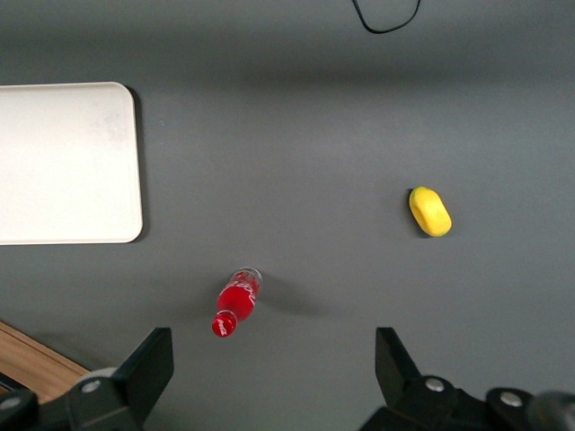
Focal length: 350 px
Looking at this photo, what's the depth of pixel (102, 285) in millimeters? The depth is 615 mm.
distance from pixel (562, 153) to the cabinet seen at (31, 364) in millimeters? Somewhere around 957 mm.
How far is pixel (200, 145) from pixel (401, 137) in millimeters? The distance is about 334 mm.
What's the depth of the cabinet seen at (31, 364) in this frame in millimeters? It's about 580 mm away.
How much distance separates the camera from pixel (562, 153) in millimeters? 569 mm or so.
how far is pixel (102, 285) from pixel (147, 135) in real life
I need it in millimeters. About 279 mm, straight-line.
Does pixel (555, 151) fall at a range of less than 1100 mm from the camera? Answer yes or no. yes
